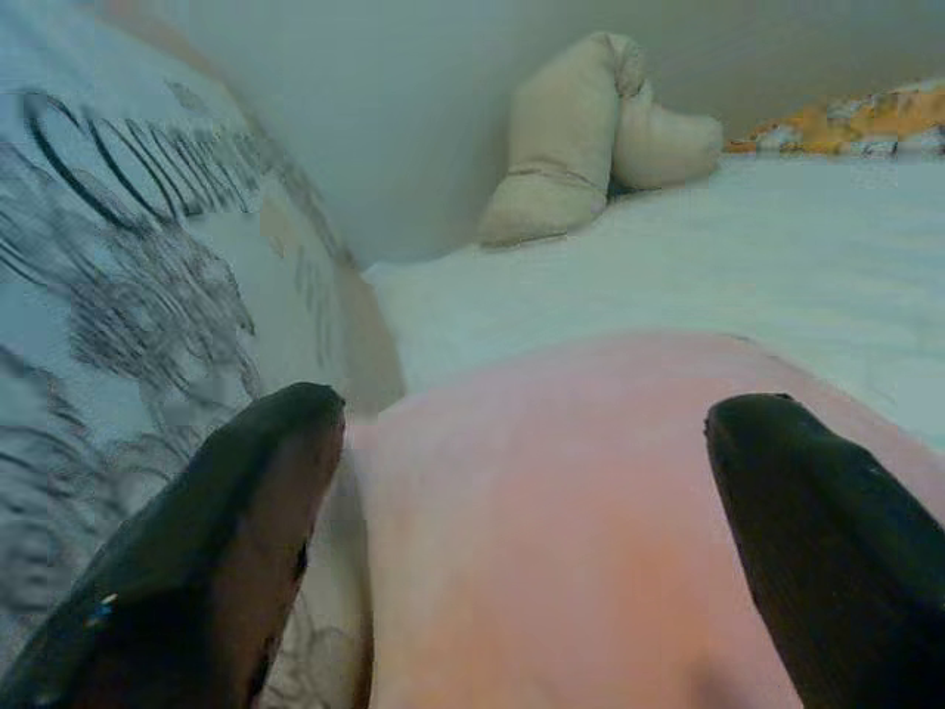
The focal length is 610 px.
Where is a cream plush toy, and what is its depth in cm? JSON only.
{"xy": [588, 121], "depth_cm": 102.1}
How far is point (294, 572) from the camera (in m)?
0.084
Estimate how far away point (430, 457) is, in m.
0.273
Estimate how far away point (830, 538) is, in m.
0.069
